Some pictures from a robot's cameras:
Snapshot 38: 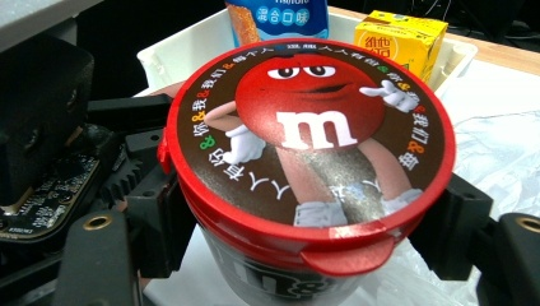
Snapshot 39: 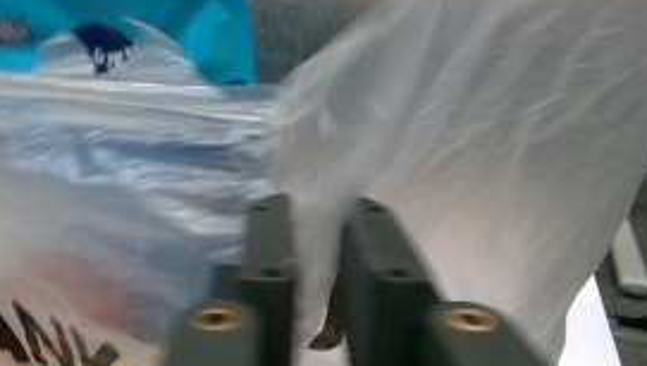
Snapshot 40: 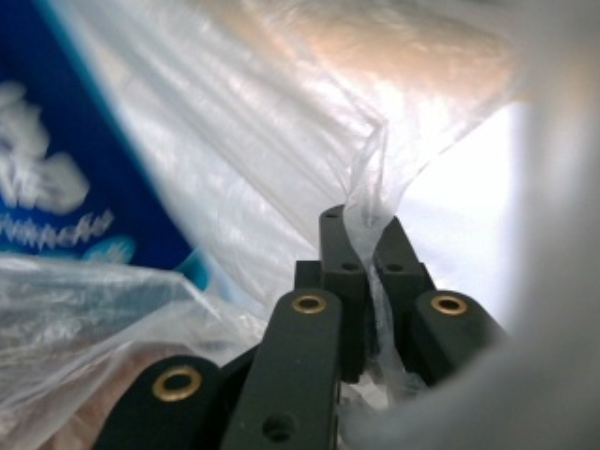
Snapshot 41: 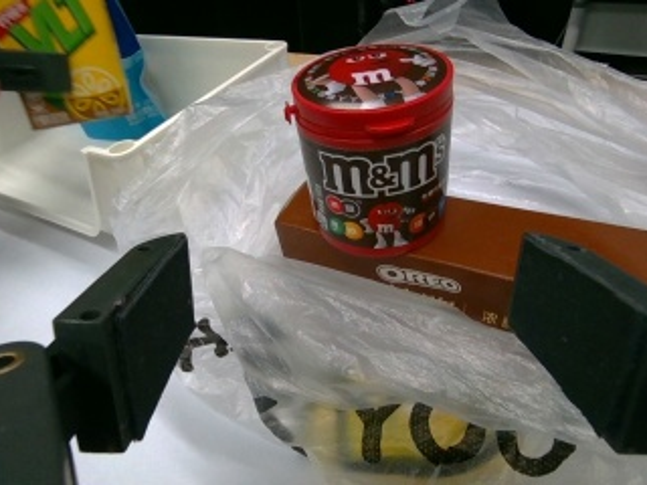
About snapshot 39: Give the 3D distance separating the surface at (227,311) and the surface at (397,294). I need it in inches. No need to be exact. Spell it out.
one inch

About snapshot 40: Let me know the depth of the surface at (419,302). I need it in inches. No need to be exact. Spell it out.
three inches

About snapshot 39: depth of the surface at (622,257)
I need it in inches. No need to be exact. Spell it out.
fifty-eight inches

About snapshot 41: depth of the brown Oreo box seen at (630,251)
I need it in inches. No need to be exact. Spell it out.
seven inches

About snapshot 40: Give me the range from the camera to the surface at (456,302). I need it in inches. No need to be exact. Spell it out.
three inches

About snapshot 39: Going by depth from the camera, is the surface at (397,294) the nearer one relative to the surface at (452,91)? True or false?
true

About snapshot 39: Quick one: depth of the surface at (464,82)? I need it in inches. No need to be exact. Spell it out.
five inches

